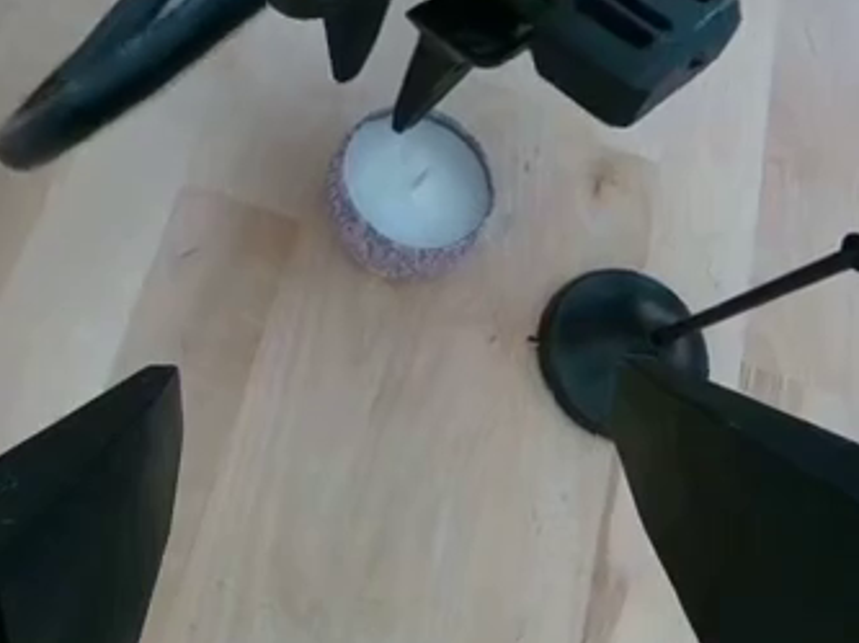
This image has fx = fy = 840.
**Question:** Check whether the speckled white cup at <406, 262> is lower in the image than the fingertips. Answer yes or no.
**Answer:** no

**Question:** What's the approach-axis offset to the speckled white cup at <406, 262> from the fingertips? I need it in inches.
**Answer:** 7.5 in

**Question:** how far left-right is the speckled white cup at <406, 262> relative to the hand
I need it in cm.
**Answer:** right by 2.3 cm

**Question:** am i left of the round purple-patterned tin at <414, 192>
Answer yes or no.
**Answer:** yes

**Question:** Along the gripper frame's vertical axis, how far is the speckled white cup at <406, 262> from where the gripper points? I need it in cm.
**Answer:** down by 5.6 cm

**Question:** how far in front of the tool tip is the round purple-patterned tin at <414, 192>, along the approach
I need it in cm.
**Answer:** 19.6 cm

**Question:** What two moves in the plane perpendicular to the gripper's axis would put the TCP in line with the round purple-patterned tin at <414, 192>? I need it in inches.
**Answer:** right by 1.0 in; down by 1.2 in

